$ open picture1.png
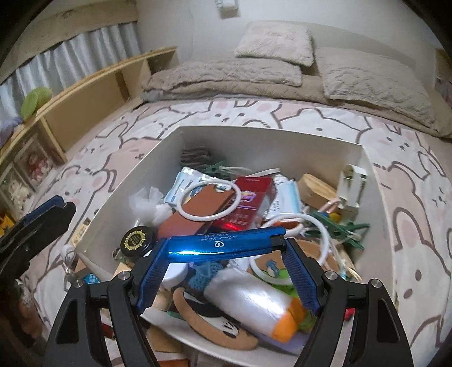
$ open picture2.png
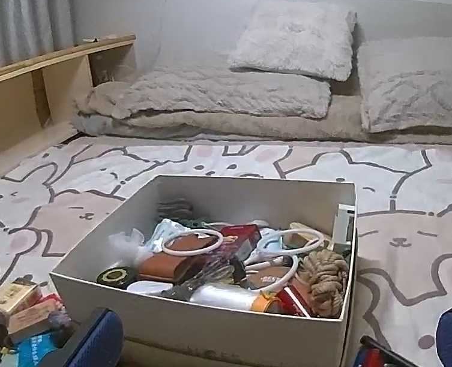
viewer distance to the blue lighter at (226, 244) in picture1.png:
108 millimeters
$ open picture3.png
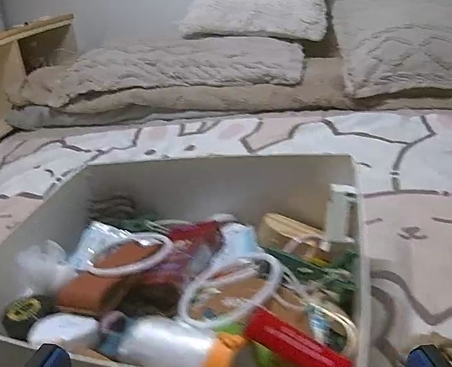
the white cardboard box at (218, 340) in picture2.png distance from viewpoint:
311 millimeters
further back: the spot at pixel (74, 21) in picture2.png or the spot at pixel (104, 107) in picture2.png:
the spot at pixel (74, 21) in picture2.png
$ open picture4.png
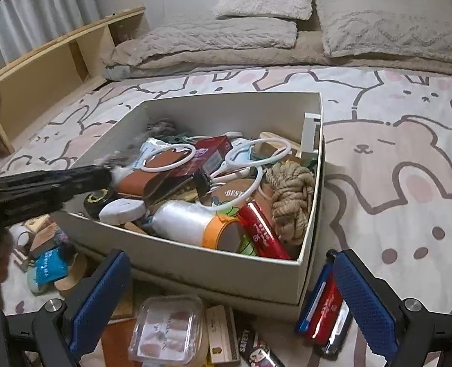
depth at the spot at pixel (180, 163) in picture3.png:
421 millimeters
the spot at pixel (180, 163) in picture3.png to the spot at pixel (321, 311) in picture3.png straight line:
227 millimeters
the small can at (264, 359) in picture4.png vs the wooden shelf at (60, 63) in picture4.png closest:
the small can
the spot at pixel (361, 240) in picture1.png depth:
157 millimeters
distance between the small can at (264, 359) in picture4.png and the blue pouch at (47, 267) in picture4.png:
314 millimeters
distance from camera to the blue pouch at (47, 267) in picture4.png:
288 millimeters
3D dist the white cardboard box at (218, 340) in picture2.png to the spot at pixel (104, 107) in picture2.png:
1059 millimeters
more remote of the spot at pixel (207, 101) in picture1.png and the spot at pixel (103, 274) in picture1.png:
the spot at pixel (207, 101) in picture1.png
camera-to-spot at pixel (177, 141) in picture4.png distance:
407 millimeters
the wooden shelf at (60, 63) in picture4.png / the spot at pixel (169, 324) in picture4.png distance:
1342 millimeters
